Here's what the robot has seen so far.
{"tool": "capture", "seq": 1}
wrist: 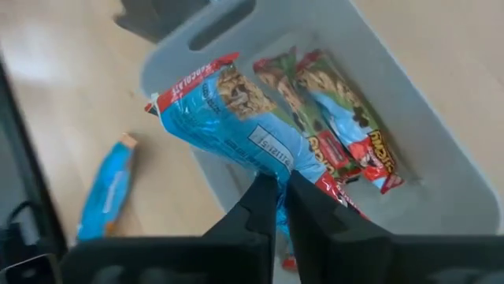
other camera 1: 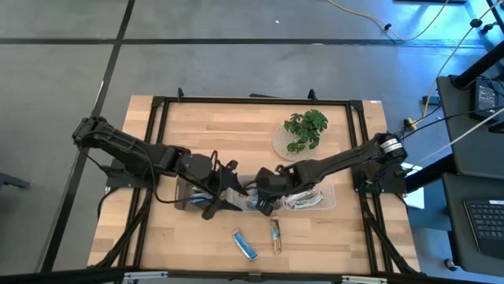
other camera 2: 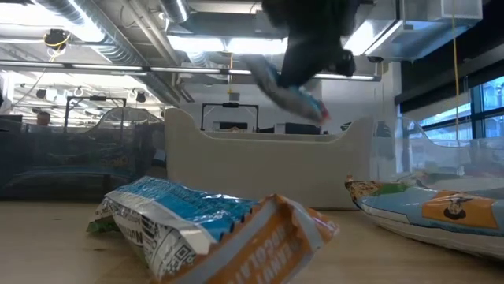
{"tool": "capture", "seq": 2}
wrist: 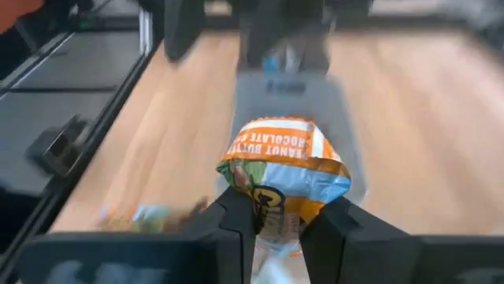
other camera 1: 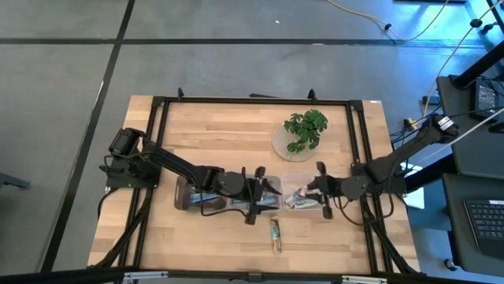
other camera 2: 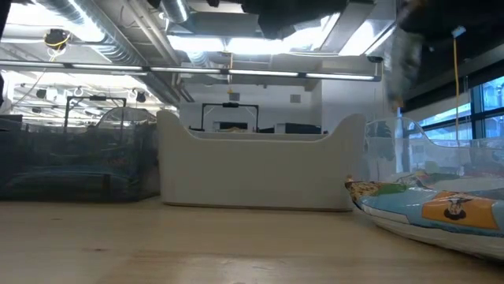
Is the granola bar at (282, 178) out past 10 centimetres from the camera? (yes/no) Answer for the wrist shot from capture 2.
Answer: no
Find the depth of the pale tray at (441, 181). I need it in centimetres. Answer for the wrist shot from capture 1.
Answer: Roughly 19 centimetres from the viewpoint.
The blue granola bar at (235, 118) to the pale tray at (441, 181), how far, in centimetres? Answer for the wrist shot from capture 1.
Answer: Straight line: 19 centimetres.
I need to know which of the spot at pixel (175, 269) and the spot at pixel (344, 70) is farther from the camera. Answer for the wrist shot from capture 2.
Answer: The spot at pixel (344, 70) is the farther one.
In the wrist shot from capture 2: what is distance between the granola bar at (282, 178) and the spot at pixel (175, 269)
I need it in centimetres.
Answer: Somewhere around 4 centimetres.
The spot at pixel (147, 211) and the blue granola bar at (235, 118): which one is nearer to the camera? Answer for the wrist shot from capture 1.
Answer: The blue granola bar at (235, 118).
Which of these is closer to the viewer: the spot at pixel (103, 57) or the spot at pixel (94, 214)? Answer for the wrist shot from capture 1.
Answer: The spot at pixel (94, 214), I think.
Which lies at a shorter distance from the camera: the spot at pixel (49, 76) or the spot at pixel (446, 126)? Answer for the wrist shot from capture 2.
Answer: The spot at pixel (446, 126) is nearer the lens.
